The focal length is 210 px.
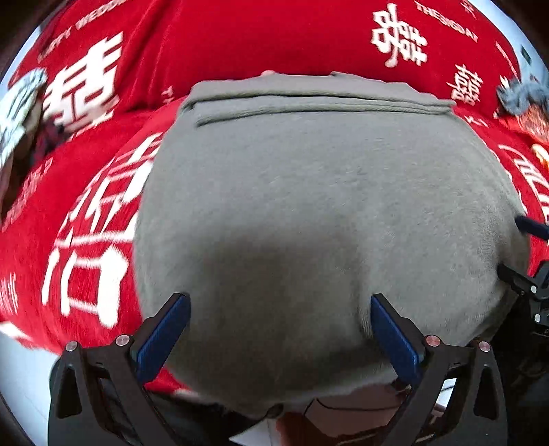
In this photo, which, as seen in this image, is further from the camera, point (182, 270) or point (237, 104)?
point (237, 104)

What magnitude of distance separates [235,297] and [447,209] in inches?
5.99

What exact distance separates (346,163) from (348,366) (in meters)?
0.12

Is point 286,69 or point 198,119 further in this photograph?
point 286,69

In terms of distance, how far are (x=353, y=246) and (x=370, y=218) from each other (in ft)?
0.07

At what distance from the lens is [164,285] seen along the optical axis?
98mm

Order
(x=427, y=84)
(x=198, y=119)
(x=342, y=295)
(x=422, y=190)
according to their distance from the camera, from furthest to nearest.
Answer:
(x=427, y=84)
(x=198, y=119)
(x=422, y=190)
(x=342, y=295)

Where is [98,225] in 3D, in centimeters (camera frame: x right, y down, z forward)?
(-14.4, -0.7, 12.6)

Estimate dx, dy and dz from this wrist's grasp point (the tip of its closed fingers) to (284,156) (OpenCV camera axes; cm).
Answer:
(0.6, -8.8, 0.8)

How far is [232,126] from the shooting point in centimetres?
16.1

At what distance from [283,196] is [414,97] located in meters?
0.28

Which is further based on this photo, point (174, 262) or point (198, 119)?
point (198, 119)

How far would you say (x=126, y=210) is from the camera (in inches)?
5.11

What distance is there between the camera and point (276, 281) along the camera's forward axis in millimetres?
100

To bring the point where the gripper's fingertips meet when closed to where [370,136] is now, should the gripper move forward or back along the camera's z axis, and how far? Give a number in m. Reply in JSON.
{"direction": "forward", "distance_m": 0.021}

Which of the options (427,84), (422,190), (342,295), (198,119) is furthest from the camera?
(427,84)

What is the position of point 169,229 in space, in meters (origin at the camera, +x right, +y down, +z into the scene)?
(-0.062, -0.003, 0.112)

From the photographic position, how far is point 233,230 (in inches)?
4.42

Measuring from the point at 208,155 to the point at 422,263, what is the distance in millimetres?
158

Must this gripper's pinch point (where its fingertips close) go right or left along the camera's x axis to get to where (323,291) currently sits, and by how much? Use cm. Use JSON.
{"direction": "right", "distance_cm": 2.3}

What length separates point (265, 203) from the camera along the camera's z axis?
120 mm

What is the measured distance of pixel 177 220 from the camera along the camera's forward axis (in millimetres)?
115

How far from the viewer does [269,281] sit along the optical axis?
100 mm

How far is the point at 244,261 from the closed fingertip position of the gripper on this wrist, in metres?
0.04

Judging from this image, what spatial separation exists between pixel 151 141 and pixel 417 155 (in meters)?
0.26

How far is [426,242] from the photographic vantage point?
105 millimetres

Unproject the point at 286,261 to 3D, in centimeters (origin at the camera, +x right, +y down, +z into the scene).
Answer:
(0.5, 1.4, 10.4)
